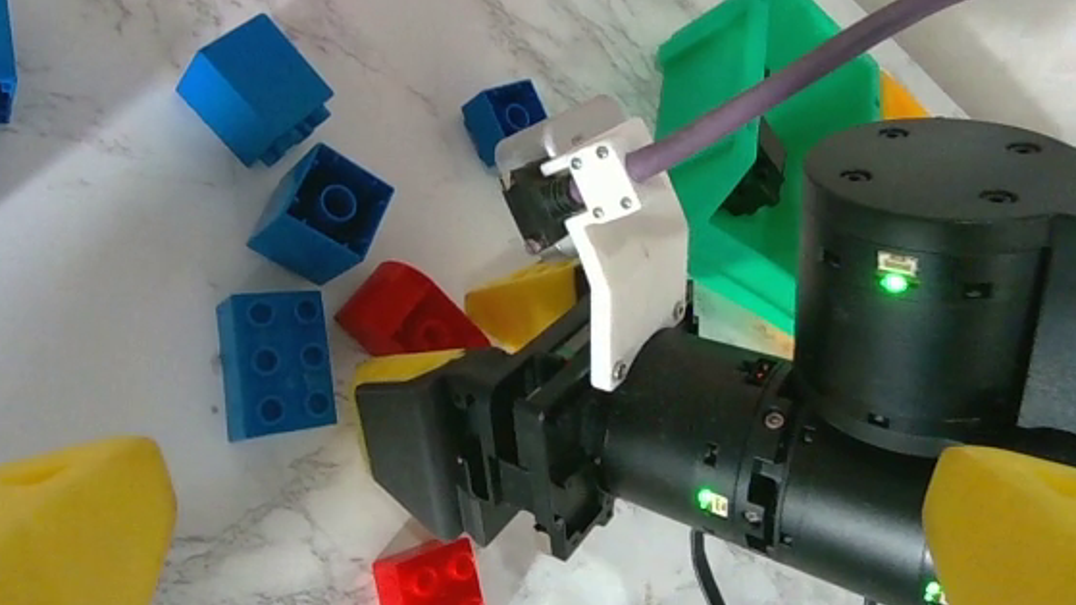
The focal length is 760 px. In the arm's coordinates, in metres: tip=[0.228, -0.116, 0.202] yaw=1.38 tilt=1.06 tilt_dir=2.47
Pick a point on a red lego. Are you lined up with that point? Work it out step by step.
Red lego: pixel (432, 604)
Where the gripper would land if lowered straight down: (158, 502)
Error right in the picture: about 0.089 m
Error up in the picture: about -0.032 m
Picture right, in the arm's axes = (cos(yaw), sin(yaw)) = (cos(1.38), sin(1.38)) = (0.190, 0.982)
Picture up, in the arm's axes = (-sin(yaw), cos(yaw)) = (-0.982, 0.190)
Move = error right * picture right + error up * picture up = 0.089 * (0.190, 0.982) + (-0.032) * (-0.982, 0.190) = (0.048, 0.081) m
New position = tip + move = (0.228, -0.116) + (0.048, 0.081) = (0.276, -0.035) m
Distance to move = sqrt(0.048^2 + 0.081^2) = 0.094 m
Lined up (within 0.02 m)? 0.094 >= 0.02, so no
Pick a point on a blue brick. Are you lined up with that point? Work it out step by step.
Blue brick: pixel (247, 83)
Where the gripper would land if lowered straight down: (158, 502)
Error right in the picture: about -0.003 m
Error up in the picture: about 0.137 m
Picture right, in the arm's axes = (cos(yaw), sin(yaw)) = (cos(1.38), sin(1.38)) = (0.190, 0.982)
Picture up, in the arm's axes = (-sin(yaw), cos(yaw)) = (-0.982, 0.190)
Move = error right * picture right + error up * picture up = -0.003 * (0.190, 0.982) + 0.137 * (-0.982, 0.190) = (-0.135, 0.023) m
New position = tip + move = (0.228, -0.116) + (-0.135, 0.023) = (0.093, -0.093) m
Distance to move = sqrt((-0.135)^2 + 0.023^2) = 0.137 m
Lined up (within 0.02 m)? 0.137 >= 0.02, so no
